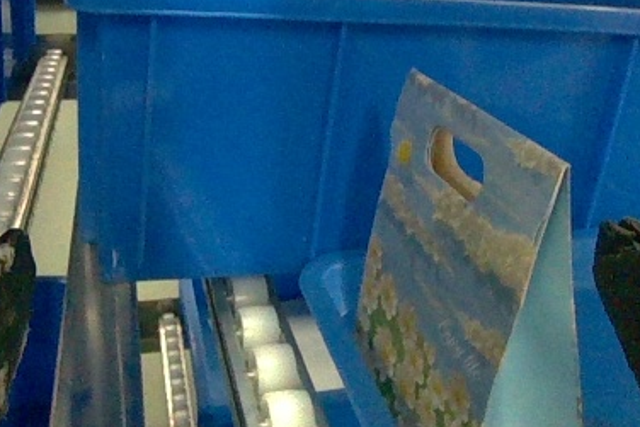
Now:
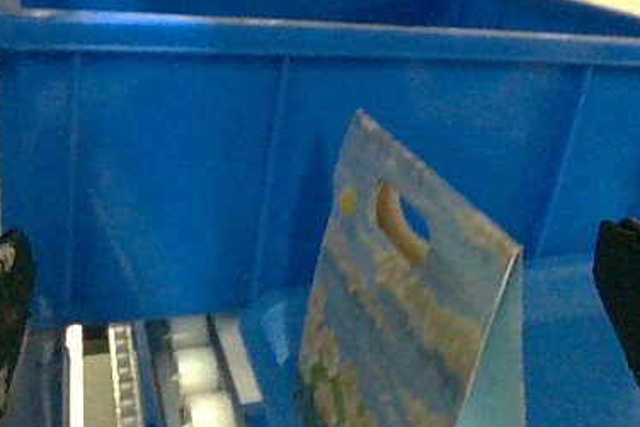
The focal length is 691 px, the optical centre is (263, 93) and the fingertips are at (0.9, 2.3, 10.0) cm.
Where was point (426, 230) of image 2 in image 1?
[479, 166]
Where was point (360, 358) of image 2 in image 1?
[417, 294]
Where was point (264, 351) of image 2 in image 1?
[324, 303]
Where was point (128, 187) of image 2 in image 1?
[198, 148]
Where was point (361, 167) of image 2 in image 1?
[417, 118]
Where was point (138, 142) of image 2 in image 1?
[208, 104]
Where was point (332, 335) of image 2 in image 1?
[390, 280]
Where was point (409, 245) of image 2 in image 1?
[463, 186]
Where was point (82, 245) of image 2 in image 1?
[154, 203]
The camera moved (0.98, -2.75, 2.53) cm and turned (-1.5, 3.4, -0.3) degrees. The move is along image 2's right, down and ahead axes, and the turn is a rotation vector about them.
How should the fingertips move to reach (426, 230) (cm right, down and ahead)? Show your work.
In image 1: (479, 166)
Lens distortion: small
Corrected for the turn = (479, 166) rotated by (1.5, -3.4, 0.3) degrees = (434, 148)
Shift in y = 148 - 230 = -82 px
Pixels from centre = 148 - 93 = 55 px
Depth = (focal length × move down - pixels from centre × move ahead) / shift = (691 × (-2.75) - 55 × 2.53) / (-82) = (-1900.25 - 139.15) / (-82) = -2039.4 / (-82) = 24.9 cm
Right of the camera = (x - centre x) × depth / focal length = (426 - 263) × 24.9 / 691 = 5.9 cm
Down from the camera = (y - centre y) × depth / focal length = (230 - 93) × 24.9 / 691 = 4.9 cm
From the fingertips = (right, down, depth) - fingertips = (5.9, 4.9, 24.9) - (0.9, 2.3, 10.0) = (5.0, 2.6, 14.9) cm
Would the fingertips close on that exact spot? no
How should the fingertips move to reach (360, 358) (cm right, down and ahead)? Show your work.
In image 1: (417, 294)
Lens distortion: small
Corrected for the turn = (417, 294) rotated by (1.5, -3.4, 0.3) degrees = (373, 273)
Shift in y = 273 - 358 = -85 px
Pixels from centre = 273 - 93 = 180 px
Depth = (focal length × move down - pixels from centre × move ahead) / shift = (691 × (-2.75) - 180 × 2.53) / (-85) = (-1900.25 - 455.4) / (-85) = -2355.65 / (-85) = 27.7 cm
Right of the camera = (x - centre x) × depth / focal length = (360 - 263) × 27.7 / 691 = 3.9 cm
Down from the camera = (y - centre y) × depth / focal length = (358 - 93) × 27.7 / 691 = 10.6 cm
From the fingertips = (right, down, depth) - fingertips = (3.9, 10.6, 27.7) - (0.9, 2.3, 10.0) = (3.0, 8.3, 17.7) cm
Would the fingertips close on that exact spot? no
